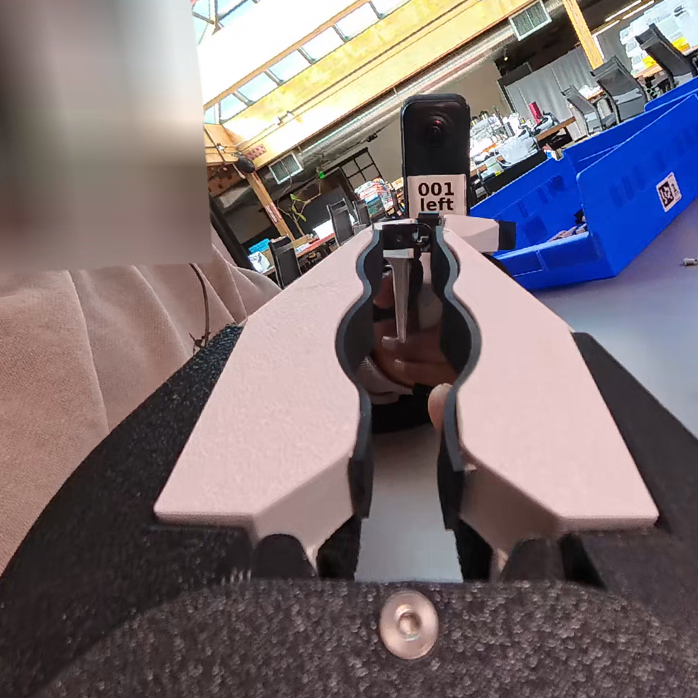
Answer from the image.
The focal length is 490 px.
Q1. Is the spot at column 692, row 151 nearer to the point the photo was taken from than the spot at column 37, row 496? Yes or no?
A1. no

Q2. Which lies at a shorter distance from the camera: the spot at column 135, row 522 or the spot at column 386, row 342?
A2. the spot at column 135, row 522

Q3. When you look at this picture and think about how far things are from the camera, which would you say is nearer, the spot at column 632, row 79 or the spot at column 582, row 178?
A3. the spot at column 582, row 178

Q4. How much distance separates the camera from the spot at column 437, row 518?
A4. around 28.0 cm

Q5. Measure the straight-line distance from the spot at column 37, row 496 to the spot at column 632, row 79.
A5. around 487.4 cm

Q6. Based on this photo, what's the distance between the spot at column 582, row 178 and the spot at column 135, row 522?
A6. around 42.9 cm

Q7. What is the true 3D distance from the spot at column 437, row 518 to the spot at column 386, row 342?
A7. around 10.0 cm

